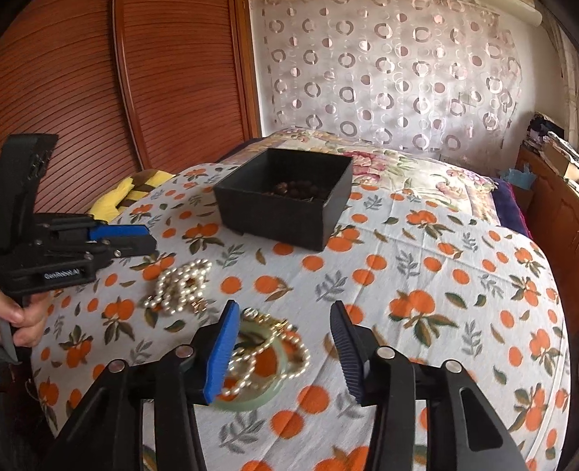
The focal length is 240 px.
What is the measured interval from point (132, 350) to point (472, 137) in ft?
7.42

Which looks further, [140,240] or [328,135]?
[328,135]

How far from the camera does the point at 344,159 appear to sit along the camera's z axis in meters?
0.29

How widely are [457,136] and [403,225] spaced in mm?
1931

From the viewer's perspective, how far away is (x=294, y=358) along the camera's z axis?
15.3 cm

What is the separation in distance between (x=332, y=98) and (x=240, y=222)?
2026mm

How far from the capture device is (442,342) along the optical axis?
5.72 inches

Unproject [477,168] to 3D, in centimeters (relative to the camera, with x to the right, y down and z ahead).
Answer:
(162.7, -60.6, 150.5)

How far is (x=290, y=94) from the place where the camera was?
1957 millimetres

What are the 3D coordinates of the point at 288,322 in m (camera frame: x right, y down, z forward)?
(0.000, 0.068, 0.177)

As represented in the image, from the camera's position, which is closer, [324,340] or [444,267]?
[324,340]

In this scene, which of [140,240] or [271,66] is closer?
[140,240]

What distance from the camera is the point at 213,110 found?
3.449 feet

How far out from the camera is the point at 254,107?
2108mm

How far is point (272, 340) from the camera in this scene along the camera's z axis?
0.16 m

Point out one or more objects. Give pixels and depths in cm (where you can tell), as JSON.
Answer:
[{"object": "pearl necklace", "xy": [183, 285]}, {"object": "orange-print blanket", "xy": [420, 289], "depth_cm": 18.9}, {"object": "pale green bangle", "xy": [259, 389]}, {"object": "black open box", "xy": [286, 212], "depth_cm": 22.2}, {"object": "yellow plush toy", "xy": [133, 189], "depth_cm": 55.1}]

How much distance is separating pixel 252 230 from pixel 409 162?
1.13 metres

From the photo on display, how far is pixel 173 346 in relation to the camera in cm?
16.2
